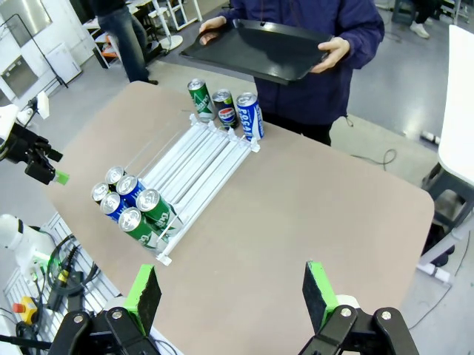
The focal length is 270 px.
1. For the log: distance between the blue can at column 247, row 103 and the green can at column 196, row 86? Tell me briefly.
Around 177 millimetres.
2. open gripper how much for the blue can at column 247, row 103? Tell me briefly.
Best guess: 54 millimetres.
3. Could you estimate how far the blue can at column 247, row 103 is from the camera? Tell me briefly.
Close to 618 millimetres.
